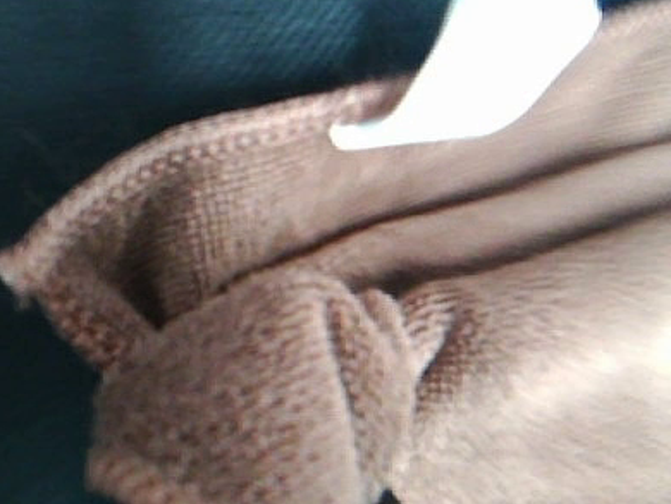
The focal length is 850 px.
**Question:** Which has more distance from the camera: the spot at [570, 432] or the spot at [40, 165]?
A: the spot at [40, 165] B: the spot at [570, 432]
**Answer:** B: the spot at [570, 432]

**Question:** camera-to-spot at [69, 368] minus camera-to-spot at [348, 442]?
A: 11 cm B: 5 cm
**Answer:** B: 5 cm

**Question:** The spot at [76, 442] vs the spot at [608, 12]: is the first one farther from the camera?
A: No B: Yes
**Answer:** A: No

